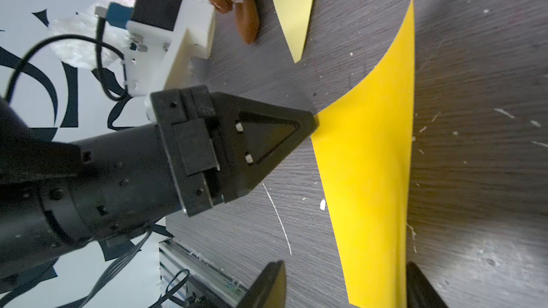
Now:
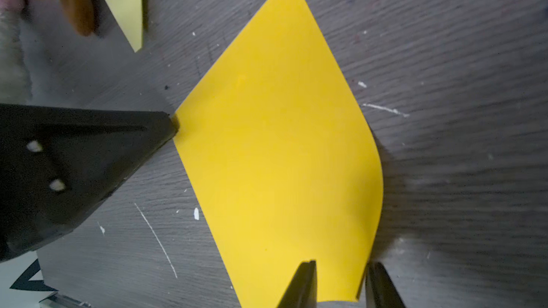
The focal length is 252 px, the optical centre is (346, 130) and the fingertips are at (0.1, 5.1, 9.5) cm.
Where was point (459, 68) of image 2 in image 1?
out of view
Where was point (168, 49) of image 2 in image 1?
[323, 64]
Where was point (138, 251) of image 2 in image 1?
[257, 223]
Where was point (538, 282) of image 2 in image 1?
out of view
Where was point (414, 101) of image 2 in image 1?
out of view
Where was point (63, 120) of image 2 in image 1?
[255, 109]
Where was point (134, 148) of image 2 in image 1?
[290, 139]
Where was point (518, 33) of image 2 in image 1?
out of view
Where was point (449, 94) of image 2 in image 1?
out of view
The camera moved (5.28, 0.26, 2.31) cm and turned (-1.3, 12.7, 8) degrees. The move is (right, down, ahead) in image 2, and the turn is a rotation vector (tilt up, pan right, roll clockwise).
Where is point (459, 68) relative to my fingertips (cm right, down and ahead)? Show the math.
Same point in image 1: out of view, so can't triangulate
Depth by eye ≈ 9.4 cm
Right of the camera = (x − centre x) × depth / focal length = (459 − 346) × 9.4 / 252 = 4.2 cm
Down from the camera = (y − centre y) × depth / focal length = (68 − 130) × 9.4 / 252 = -2.3 cm
From the fingertips = (right, down, depth) − fingertips = (4.2, -2.3, 9.4) − (0.1, 5.1, 9.5) = (4.1, -7.4, -0.1) cm
Between the fingers? no
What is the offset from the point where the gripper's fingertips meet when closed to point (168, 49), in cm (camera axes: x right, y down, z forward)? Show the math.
Same point in image 1: (323, 64)
Lens distortion: small
Without the rotation = (323, 64) rotated by (1.3, -12.7, -8) degrees = (254, 62)
Parallax in x = 254 − 168 = 86 px
Pixels from centre = 254 − 346 = -92 px
Depth = (focal length × move right − pixels from centre × move ahead) / parallax = (252 × 5.28 − (-92) × 2.31) / 86 = (1330.56 − (-212.52)) / 86 = 1543.08 / 86 = 17.9 cm
Right of the camera ≈ -12.6 cm
Down from the camera ≈ -5.4 cm
From the fingertips = (right, down, depth) − fingertips = (-12.6, -5.4, 17.9) − (0.1, 5.1, 9.5) = (-12.7, -10.5, 8.4) cm
Between the fingers? no
